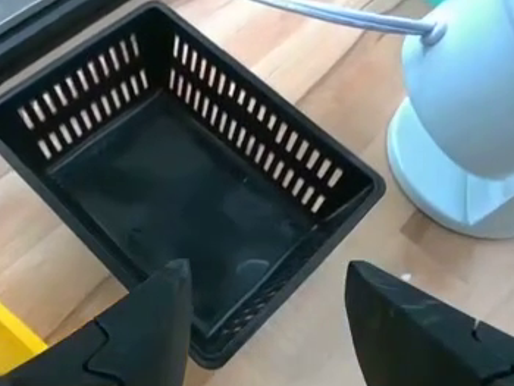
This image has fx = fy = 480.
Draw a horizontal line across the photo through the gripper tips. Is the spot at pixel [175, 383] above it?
No.

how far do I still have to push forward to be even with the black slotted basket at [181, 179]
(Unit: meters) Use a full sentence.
In the gripper's forward direction, the gap from the tips to the black slotted basket at [181, 179] measures 0.156 m.

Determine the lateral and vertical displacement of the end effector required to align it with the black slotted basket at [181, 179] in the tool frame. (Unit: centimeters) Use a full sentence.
Move the gripper 3.6 cm to the left and 2.6 cm down.

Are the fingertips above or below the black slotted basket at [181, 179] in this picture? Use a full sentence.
In the picture, the fingertips are below the black slotted basket at [181, 179].

